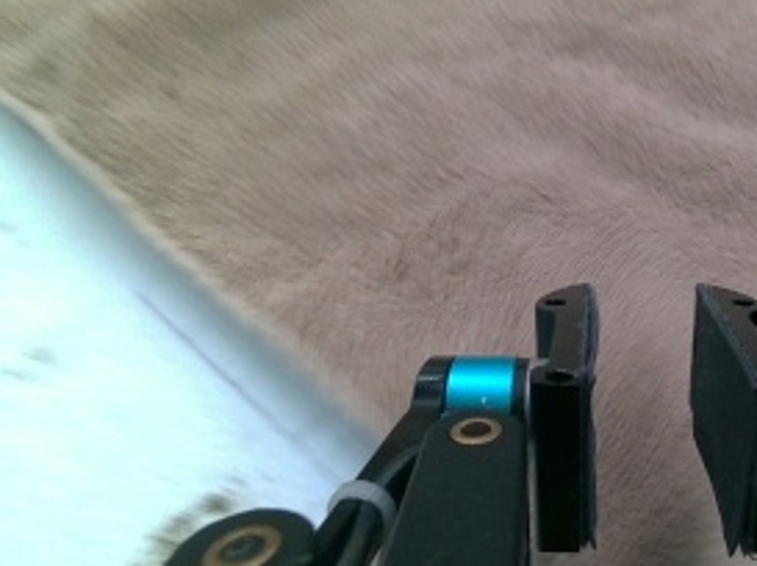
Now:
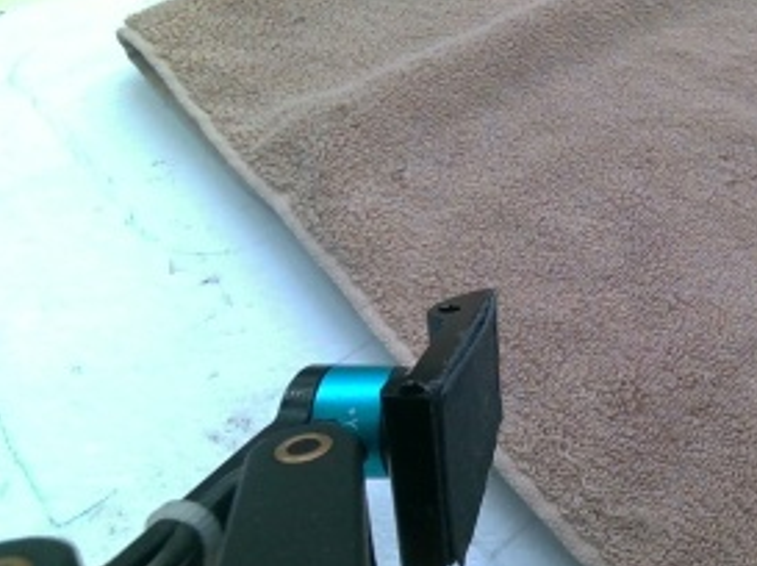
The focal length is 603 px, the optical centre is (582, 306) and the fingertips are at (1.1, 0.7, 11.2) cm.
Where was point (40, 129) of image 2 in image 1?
out of view
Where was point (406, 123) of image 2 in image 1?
[178, 36]
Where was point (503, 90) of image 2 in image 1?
out of view
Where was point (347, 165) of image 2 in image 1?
[114, 81]
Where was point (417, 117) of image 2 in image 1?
[189, 29]
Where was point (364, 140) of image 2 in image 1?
[134, 58]
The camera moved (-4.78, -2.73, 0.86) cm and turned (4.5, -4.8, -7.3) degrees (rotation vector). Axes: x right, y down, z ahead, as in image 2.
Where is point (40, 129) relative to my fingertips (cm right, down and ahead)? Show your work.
In image 1: out of view, so can't triangulate
Depth by eye: about 22.6 cm
Right of the camera: about -20.6 cm
Down from the camera: about -6.7 cm
From the fingertips = (right, down, depth) - fingertips = (-20.6, -6.7, 22.6) - (1.1, 0.7, 11.2) = (-21.7, -7.4, 11.4) cm
Between the fingers? no
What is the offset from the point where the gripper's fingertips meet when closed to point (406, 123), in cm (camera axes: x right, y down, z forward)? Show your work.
In image 1: (178, 36)
Lens distortion: small
Corrected for the turn = (178, 36) rotated by (-4.5, 4.8, 7.3) degrees = (290, 60)
Disparity in x = 290 - 406 = -116 px
Pixels from centre = 290 - 582 = -292 px
Depth = (focal length * move right - pixels from centre * move ahead) / disparity = (603 * (-4.78) - (-292) * 0.86) / (-116) = (-2882.34 - (-251.12)) / (-116) = -2631.22 / (-116) = 22.7 cm
Right of the camera = (x - centre x) * depth / focal length = (406 - 582) * 22.7 / 603 = -6.6 cm
Down from the camera = (y - centre y) * depth / focal length = (123 - 306) * 22.7 / 603 = -6.9 cm
From the fingertips = (right, down, depth) - fingertips = (-6.6, -6.9, 22.7) - (1.1, 0.7, 11.2) = (-7.7, -7.6, 11.5) cm
Between the fingers? no
